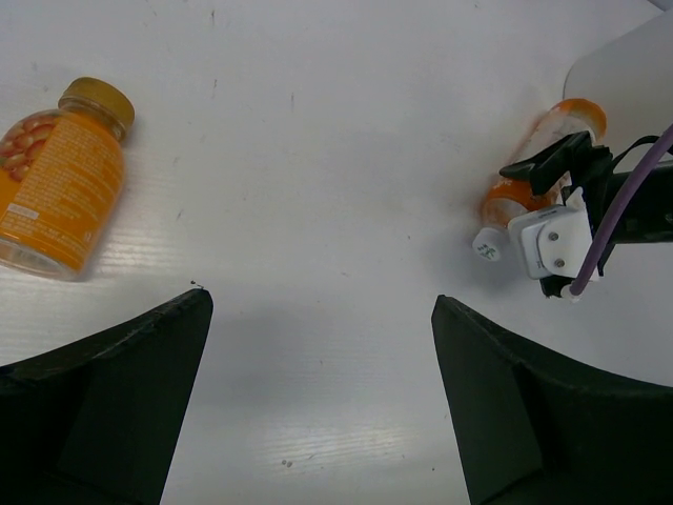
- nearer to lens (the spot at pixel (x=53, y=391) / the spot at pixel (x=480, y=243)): The spot at pixel (x=53, y=391).
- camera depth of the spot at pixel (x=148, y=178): 29.3 cm.
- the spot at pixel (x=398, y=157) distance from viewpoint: 39.3 cm.
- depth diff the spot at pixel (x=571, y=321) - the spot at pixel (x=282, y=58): 15.2 cm.
